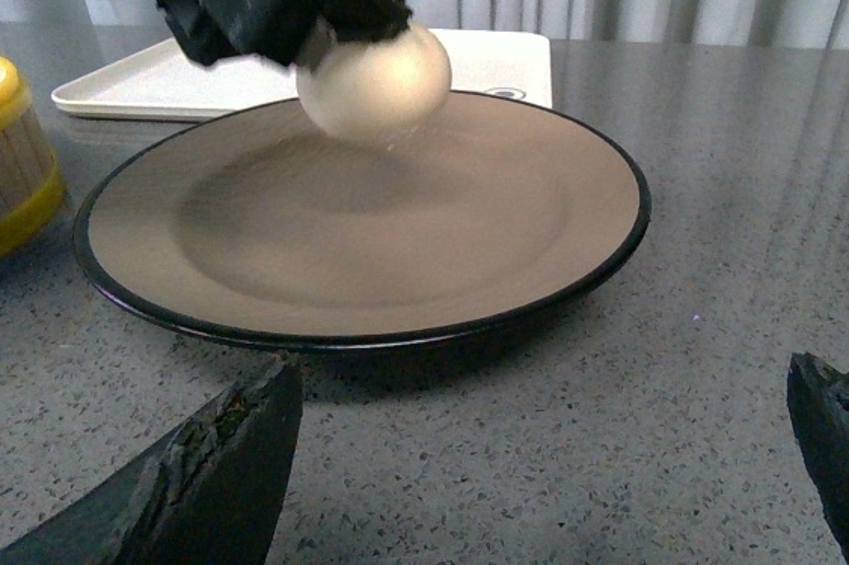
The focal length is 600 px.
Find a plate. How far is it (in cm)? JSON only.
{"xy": [252, 232], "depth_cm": 26.5}
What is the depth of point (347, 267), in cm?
25.7
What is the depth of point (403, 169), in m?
0.317
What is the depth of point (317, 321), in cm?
17.8
